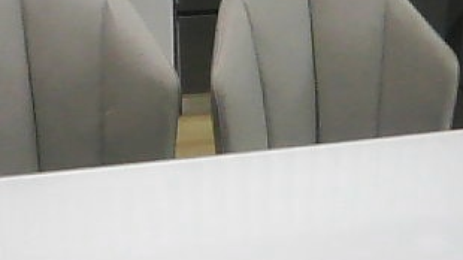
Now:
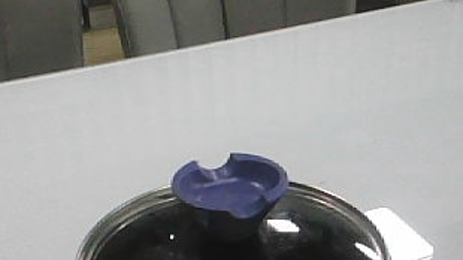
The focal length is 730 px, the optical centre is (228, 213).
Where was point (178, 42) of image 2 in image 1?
[270, 139]
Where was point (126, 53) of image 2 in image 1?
[218, 146]
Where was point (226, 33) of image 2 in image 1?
[317, 135]
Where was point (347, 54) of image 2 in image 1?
[445, 169]
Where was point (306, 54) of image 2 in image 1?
[402, 166]
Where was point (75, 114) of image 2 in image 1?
[165, 205]
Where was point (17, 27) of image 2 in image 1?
[116, 113]
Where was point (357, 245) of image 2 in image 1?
out of view
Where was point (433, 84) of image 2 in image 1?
out of view
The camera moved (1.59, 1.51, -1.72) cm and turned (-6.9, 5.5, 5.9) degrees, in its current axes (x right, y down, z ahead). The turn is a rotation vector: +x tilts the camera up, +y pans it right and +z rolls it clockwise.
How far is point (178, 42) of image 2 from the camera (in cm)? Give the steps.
Match in image 1: (270, 139)
Lens distortion: small
Corrected for the turn = (270, 139) rotated by (6.9, -5.5, -5.9) degrees = (187, 48)
Shift in x = 187 − 178 = 9 px, too small to triangulate
Depth by eye ≈ 138.9 cm
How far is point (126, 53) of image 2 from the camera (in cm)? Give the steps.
Match in image 1: (218, 146)
Lens distortion: small
Corrected for the turn = (218, 146) rotated by (6.9, -5.5, -5.9) degrees = (135, 60)
Shift in x = 135 − 126 = 9 px, too small to triangulate
Depth by eye ≈ 130.2 cm
